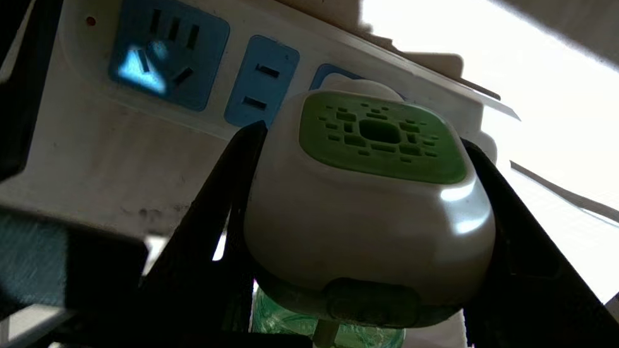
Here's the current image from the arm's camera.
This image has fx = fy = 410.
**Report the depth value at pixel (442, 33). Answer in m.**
roughly 0.157 meters

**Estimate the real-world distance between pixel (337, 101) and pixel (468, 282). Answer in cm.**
roughly 4.9 centimeters

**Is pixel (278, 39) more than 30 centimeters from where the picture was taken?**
no

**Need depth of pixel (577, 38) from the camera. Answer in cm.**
roughly 16.1 centimeters

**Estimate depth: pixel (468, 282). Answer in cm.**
roughly 7.9 centimeters

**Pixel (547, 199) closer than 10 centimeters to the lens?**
no

